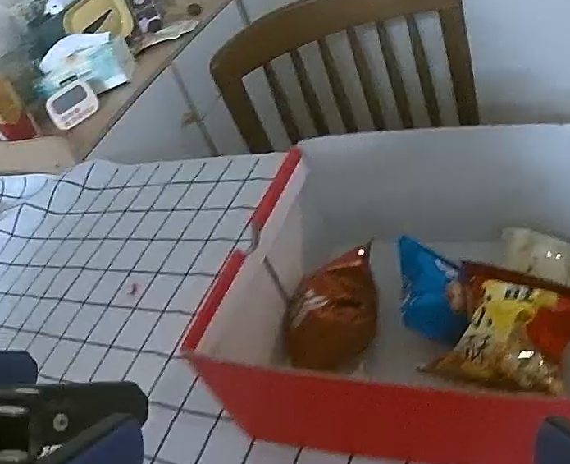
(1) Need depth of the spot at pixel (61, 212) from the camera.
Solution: 79.2 cm
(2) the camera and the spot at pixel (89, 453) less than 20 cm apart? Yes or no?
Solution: yes
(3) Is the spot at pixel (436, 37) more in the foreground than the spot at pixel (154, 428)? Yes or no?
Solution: no
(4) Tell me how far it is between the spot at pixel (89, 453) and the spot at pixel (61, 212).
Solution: 74.7 cm
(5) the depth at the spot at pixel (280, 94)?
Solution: 108.8 cm
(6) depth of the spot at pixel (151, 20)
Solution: 120.8 cm
